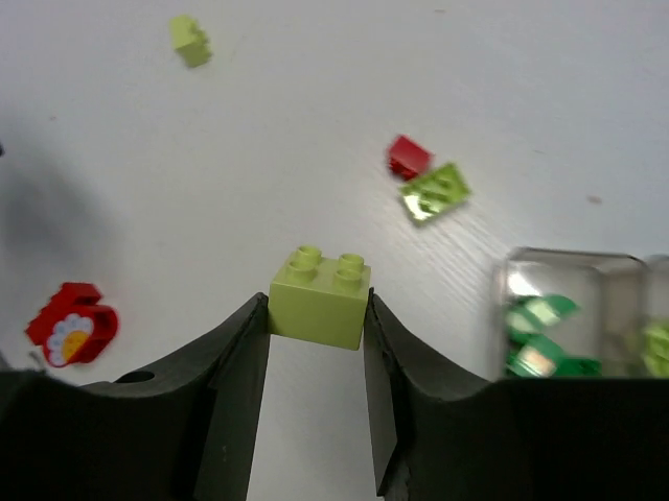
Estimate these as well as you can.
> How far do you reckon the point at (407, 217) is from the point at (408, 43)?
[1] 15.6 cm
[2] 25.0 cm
[1]
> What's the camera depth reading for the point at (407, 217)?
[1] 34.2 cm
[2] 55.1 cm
[1]
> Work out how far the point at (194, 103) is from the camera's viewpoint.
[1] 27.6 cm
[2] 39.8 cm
[2]
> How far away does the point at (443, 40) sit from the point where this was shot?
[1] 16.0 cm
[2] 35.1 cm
[2]
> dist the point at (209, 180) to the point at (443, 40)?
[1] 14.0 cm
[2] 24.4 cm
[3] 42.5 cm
[2]
